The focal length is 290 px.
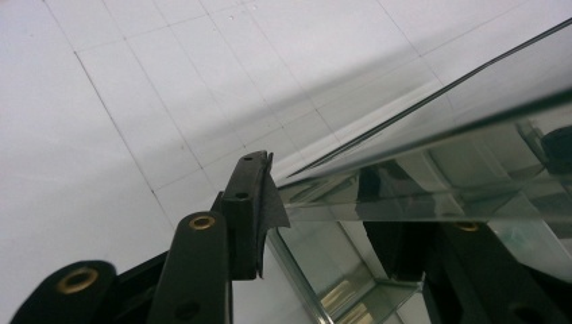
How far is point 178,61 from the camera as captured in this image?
19.6 cm

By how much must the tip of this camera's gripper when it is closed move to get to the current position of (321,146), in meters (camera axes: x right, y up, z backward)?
(0.015, 0.018, -0.089)

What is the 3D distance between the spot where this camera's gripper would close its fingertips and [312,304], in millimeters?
91

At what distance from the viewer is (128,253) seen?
15.3 cm

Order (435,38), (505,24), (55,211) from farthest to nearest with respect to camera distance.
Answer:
(505,24) > (435,38) > (55,211)

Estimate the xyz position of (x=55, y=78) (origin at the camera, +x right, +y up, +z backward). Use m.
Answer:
(-0.137, 0.050, -0.173)

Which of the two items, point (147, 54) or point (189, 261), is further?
point (147, 54)

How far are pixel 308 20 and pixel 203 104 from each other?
11.5 centimetres

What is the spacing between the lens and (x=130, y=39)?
19.3 centimetres

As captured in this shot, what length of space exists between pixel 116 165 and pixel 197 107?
59 mm

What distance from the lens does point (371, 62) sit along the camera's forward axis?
0.786 feet

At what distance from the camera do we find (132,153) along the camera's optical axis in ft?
0.558

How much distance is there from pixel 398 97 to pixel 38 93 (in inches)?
9.57

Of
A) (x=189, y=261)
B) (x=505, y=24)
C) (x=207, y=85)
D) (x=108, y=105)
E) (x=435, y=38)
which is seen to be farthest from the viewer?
(x=505, y=24)

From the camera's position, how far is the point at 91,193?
158 millimetres

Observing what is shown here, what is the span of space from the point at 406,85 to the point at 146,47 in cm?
19.9

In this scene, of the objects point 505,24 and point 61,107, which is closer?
point 61,107

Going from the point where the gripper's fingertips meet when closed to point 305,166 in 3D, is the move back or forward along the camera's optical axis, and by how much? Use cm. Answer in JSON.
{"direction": "forward", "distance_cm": 8.0}

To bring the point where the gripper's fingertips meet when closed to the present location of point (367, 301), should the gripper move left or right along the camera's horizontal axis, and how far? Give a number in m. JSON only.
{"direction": "right", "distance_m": 0.039}

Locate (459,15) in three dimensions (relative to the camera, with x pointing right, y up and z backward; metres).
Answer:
(0.171, 0.146, -0.288)

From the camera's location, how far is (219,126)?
7.43 inches

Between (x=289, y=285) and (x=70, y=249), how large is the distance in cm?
11.6

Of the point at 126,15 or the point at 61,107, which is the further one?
the point at 126,15

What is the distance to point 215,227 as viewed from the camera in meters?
0.070

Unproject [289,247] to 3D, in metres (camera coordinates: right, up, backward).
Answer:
(0.002, -0.051, -0.174)

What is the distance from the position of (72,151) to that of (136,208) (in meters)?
0.049

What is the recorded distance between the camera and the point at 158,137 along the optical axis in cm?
17.7
